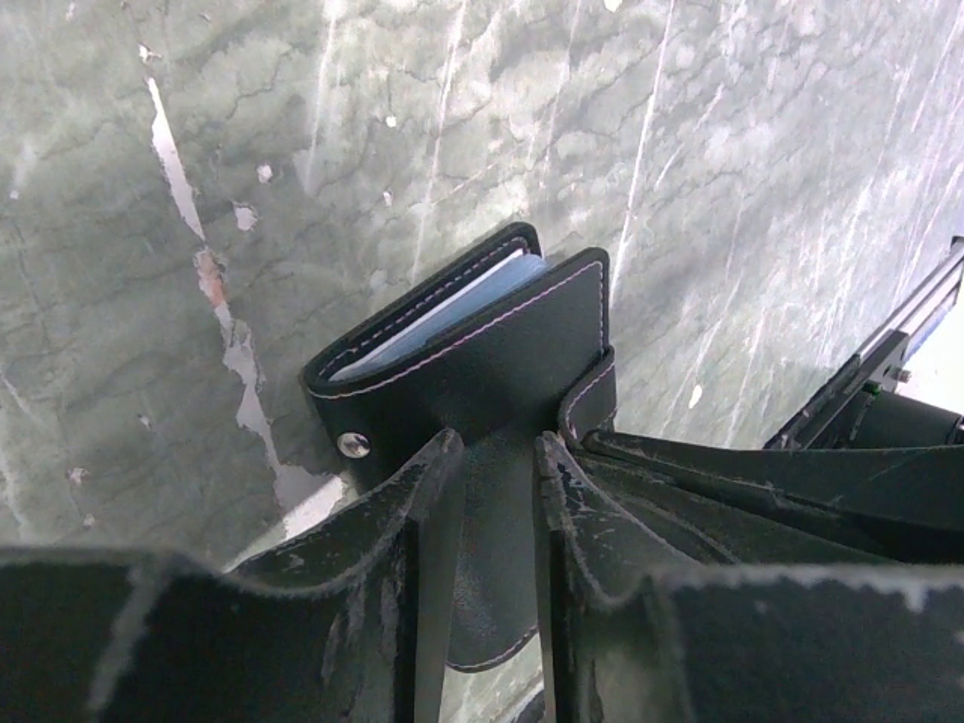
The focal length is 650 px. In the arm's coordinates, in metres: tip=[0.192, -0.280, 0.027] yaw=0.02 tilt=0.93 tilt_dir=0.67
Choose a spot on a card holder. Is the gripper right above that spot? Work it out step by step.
Card holder: pixel (508, 380)
Going straight down, the gripper lands at: (475, 432)
Offset right in the picture ≈ 0.010 m
Offset up in the picture ≈ 0.010 m
Picture right, in the arm's axes = (cos(yaw), sin(yaw)) = (cos(0.02), sin(0.02)) = (1.000, 0.020)
Picture up, in the arm's axes = (-sin(yaw), cos(yaw)) = (-0.020, 1.000)
Move = offset right * picture right + offset up * picture up = 0.010 * (1.000, 0.020) + 0.010 * (-0.020, 1.000) = (0.010, 0.010) m
New position = tip + move = (0.192, -0.280) + (0.010, 0.010) = (0.202, -0.270) m
Length of the move = sqrt(0.010^2 + 0.010^2) = 0.014 m
Lined up (within 0.02 m)? 0.014 < 0.02, so yes
